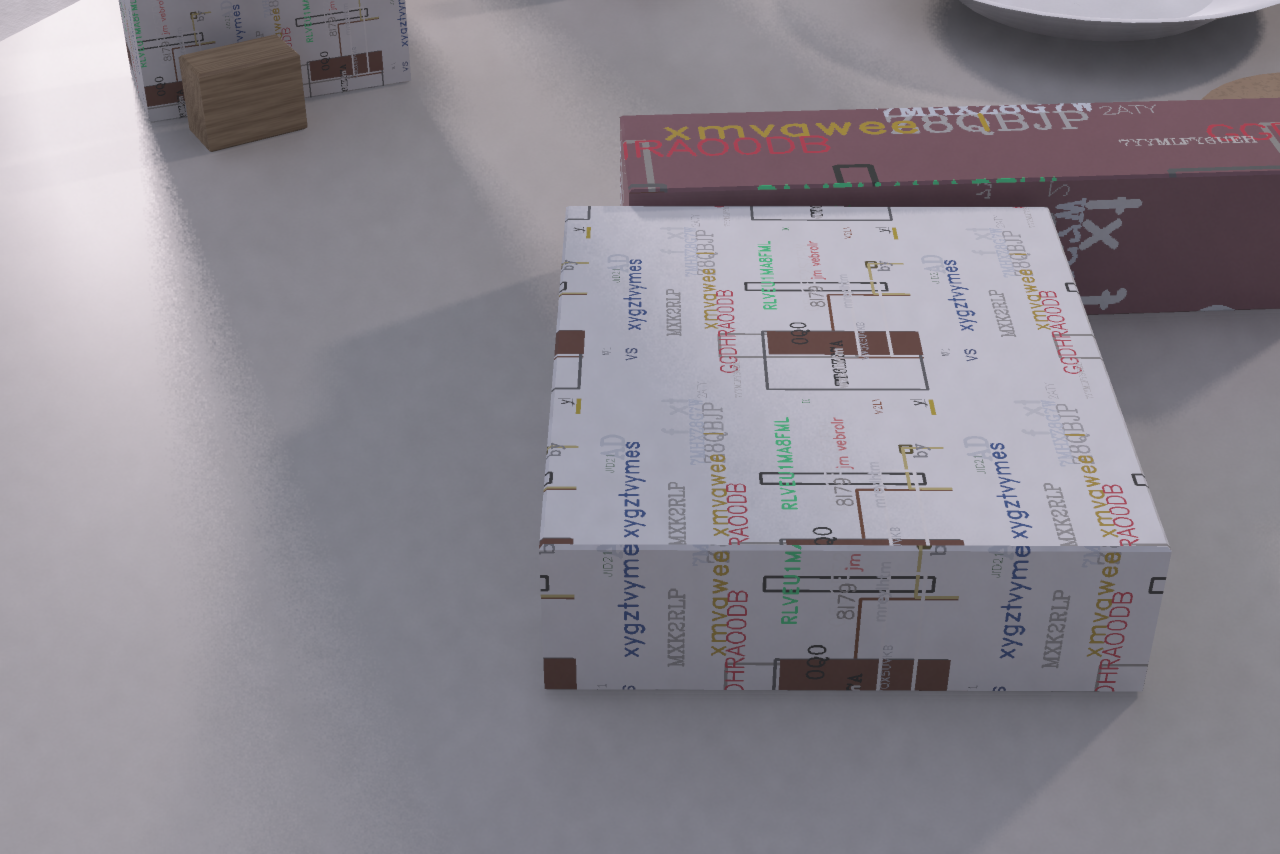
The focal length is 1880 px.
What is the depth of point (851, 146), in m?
0.509
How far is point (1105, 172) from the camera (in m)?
0.497
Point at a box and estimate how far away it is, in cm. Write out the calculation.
Location: (837, 458)
Edges: (547, 447), (1134, 449)
Size in the image = sqrt((1134 - 547)**2 + (449 - 447)**2) = 587 px
Actual size ~ 12.6 cm
Distance = focal length * actual size / size in the image = 1880 * 12.6 / 587 = 40.4 cm
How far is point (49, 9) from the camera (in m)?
2.599
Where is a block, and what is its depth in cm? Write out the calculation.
Location: (243, 92)
Edges: (186, 106), (301, 80)
Size in the image = sqrt((301 - 186)**2 + (106 - 80)**2) = 118 px
Actual size ~ 3.7 cm
Distance = focal length * actual size / size in the image = 1880 * 3.7 / 118 = 58.9 cm
